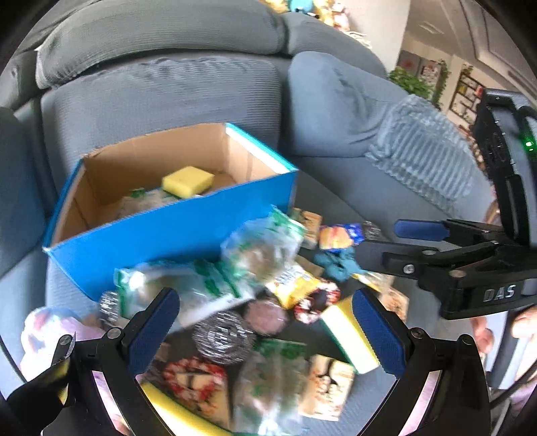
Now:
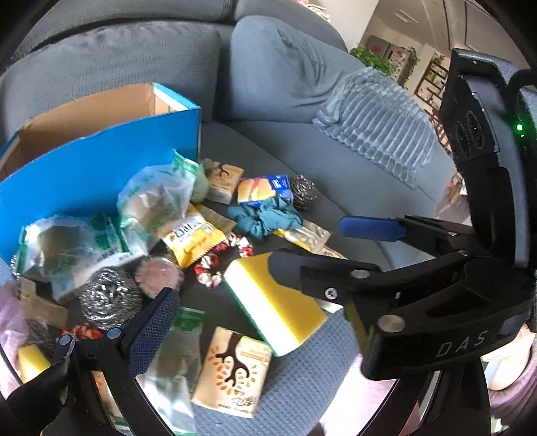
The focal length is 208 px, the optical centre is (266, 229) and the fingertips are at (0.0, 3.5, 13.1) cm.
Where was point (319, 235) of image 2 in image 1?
[386, 277]
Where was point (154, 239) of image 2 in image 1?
[261, 286]
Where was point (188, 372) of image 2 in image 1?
[301, 391]
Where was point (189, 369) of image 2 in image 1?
[301, 388]
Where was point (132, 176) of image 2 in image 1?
[235, 229]
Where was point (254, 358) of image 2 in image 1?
[343, 376]
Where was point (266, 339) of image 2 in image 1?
[352, 362]
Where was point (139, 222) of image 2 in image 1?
[254, 275]
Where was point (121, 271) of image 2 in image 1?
[236, 314]
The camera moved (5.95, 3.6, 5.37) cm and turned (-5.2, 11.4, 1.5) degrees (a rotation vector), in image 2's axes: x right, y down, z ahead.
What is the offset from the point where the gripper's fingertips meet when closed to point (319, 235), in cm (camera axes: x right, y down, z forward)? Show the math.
Match in image 1: (386, 277)
Lens distortion: too large to triangulate
Estimated depth ≈ 26.0 cm
Right of the camera = (x − centre x) × depth ÷ focal length = (319 − 266) × 26.0 ÷ 208 = 6.6 cm
Down from the camera = (y − centre y) × depth ÷ focal length = (235 − 229) × 26.0 ÷ 208 = 0.8 cm
Offset = (right, down, depth) − fingertips = (6.6, 0.8, 26.0) − (0.0, 3.5, 13.1) = (6.6, -2.7, 12.9) cm
Would the fingertips close on that exact spot? no
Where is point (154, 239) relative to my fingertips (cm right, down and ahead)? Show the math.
Match in image 1: (261, 286)
Lens distortion: too large to triangulate
Estimated depth ≈ 18.4 cm
Right of the camera ≈ -11.0 cm
Down from the camera ≈ 1.0 cm
Offset = (right, down, depth) − fingertips = (-11.0, 1.0, 18.4) − (0.0, 3.5, 13.1) = (-11.0, -2.5, 5.3) cm
Would the fingertips close on that exact spot? no
